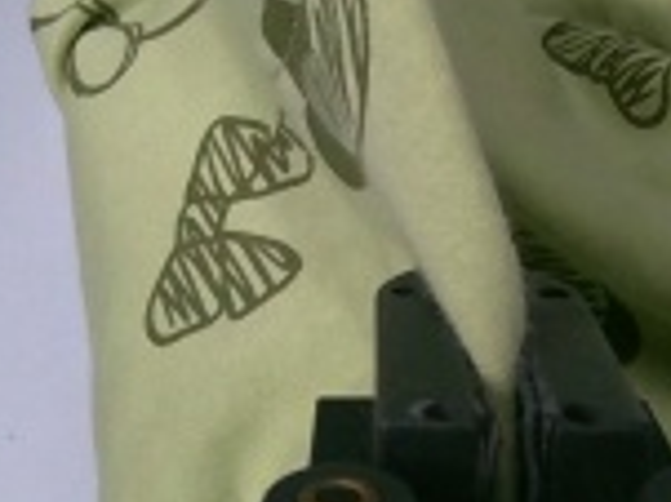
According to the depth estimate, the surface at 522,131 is 14.8 cm from the camera.
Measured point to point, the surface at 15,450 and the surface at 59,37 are 9.5 cm apart.
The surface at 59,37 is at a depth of 22.8 cm.
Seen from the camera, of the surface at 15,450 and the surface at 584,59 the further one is the surface at 15,450.
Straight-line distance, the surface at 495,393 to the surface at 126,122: 13.8 cm.
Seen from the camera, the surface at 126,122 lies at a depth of 20.5 cm.
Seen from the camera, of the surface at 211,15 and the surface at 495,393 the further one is the surface at 211,15.
